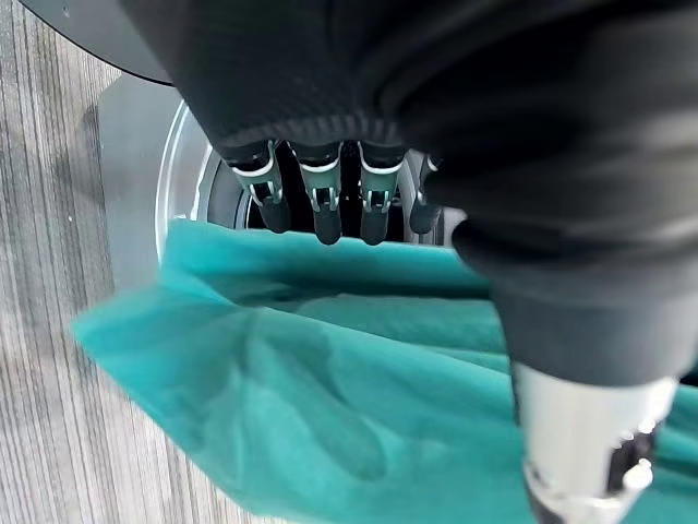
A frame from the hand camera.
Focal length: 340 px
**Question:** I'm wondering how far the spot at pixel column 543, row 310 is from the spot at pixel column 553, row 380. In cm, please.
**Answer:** About 1.6 cm.

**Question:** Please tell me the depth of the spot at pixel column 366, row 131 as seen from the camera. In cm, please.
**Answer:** About 7.5 cm.

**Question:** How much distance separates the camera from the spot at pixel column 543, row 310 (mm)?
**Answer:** About 61 mm.

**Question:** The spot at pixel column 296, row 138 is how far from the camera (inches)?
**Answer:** About 3.2 in.

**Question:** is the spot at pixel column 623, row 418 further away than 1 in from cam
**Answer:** Yes.

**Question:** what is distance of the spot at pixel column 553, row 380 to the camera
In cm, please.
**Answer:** About 6.7 cm.

